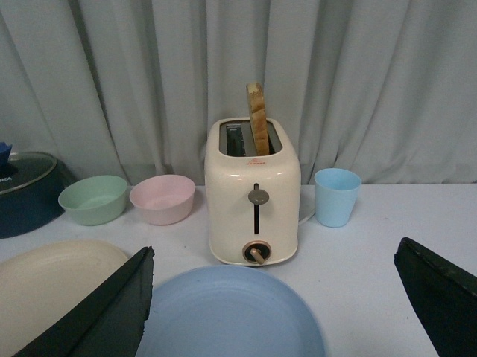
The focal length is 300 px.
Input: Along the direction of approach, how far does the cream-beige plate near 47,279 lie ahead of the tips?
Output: The cream-beige plate near 47,279 is 8.6 in ahead.
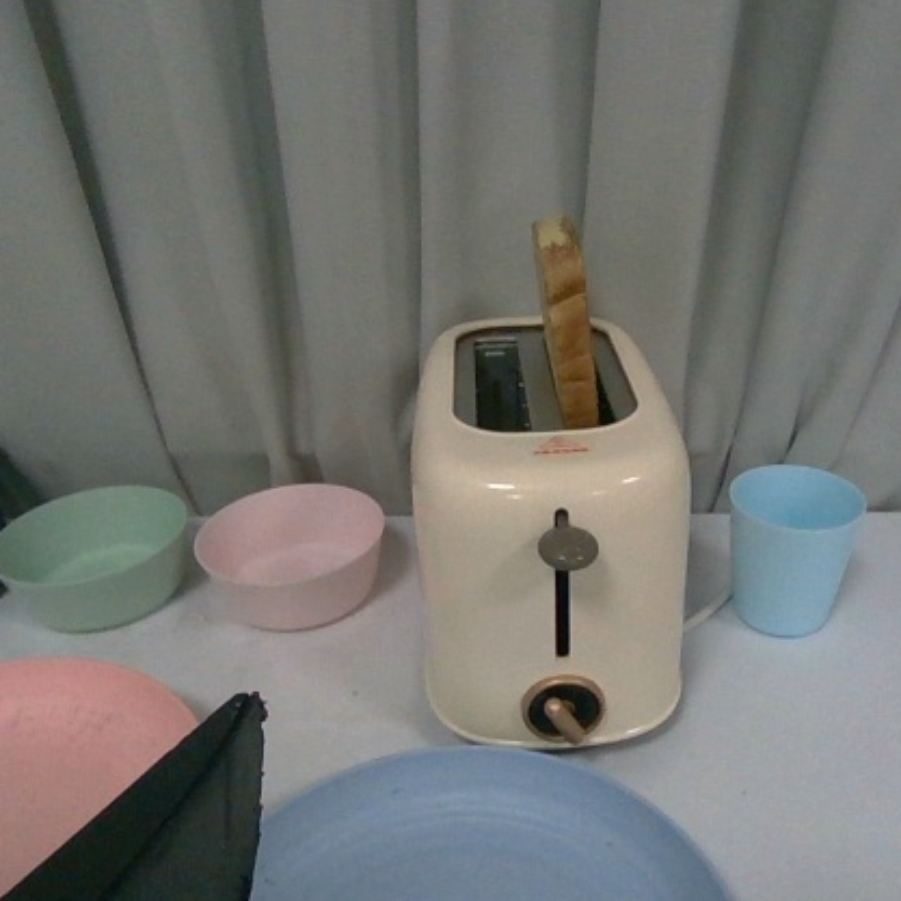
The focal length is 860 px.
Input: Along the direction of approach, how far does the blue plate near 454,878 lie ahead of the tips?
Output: The blue plate near 454,878 is 6.4 in ahead.
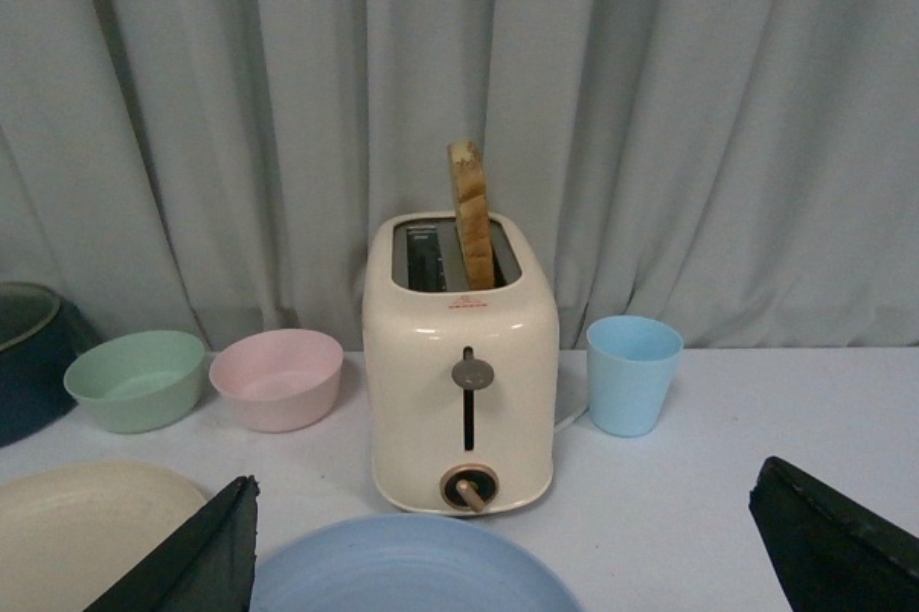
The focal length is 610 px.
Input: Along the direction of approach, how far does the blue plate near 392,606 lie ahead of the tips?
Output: The blue plate near 392,606 is 6.4 in ahead.
